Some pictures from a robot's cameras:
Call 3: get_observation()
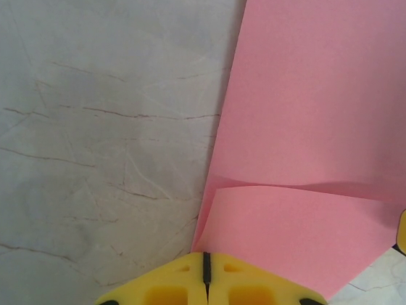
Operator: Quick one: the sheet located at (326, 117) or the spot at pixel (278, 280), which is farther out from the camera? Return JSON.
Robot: {"estimate": "sheet located at (326, 117)"}
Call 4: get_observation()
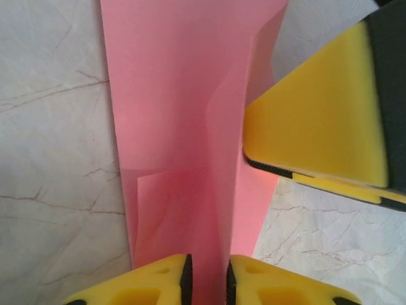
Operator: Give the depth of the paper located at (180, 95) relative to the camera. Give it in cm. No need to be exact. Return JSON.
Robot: {"estimate_cm": 11}
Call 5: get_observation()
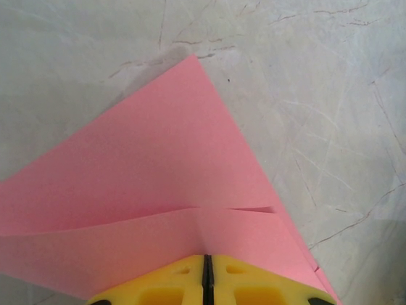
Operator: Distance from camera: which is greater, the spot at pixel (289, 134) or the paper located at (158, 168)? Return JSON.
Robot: {"estimate": "spot at pixel (289, 134)"}
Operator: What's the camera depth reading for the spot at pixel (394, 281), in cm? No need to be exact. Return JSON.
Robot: {"estimate_cm": 14}
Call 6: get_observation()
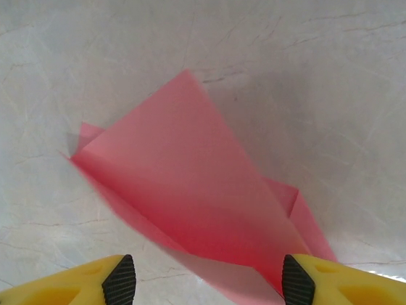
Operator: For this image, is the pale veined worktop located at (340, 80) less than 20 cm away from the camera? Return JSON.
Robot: {"estimate": true}
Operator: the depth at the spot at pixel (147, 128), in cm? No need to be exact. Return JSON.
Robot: {"estimate_cm": 12}
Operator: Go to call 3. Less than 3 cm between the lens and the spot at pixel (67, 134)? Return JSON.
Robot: {"estimate": false}
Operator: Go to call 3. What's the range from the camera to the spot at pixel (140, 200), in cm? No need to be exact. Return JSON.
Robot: {"estimate_cm": 8}
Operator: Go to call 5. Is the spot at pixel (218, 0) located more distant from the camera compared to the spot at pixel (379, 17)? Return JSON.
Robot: {"estimate": false}
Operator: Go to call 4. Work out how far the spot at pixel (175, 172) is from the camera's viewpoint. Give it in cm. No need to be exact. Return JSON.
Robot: {"estimate_cm": 10}
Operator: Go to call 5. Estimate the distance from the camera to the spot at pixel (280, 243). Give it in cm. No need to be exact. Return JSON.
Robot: {"estimate_cm": 11}
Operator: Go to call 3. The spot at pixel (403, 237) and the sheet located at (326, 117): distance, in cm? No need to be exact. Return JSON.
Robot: {"estimate_cm": 5}
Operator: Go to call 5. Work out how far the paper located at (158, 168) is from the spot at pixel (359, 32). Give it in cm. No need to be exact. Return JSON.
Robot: {"estimate_cm": 10}
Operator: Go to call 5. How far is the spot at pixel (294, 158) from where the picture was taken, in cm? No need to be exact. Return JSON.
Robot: {"estimate_cm": 11}
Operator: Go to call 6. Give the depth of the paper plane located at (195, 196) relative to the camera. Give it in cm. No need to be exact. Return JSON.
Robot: {"estimate_cm": 12}
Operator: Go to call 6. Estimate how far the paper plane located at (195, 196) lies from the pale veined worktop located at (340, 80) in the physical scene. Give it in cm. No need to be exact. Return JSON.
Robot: {"estimate_cm": 7}
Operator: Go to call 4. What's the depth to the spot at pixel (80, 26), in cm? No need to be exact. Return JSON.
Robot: {"estimate_cm": 9}
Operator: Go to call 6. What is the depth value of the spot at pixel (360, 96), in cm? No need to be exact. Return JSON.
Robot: {"estimate_cm": 10}
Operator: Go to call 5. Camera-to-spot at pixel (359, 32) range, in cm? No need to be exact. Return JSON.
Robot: {"estimate_cm": 11}
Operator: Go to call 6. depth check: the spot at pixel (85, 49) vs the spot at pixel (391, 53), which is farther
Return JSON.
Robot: {"estimate": "spot at pixel (85, 49)"}
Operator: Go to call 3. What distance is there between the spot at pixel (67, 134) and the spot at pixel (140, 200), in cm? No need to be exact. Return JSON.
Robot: {"estimate_cm": 3}
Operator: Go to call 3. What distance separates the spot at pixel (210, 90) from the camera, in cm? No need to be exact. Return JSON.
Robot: {"estimate_cm": 9}
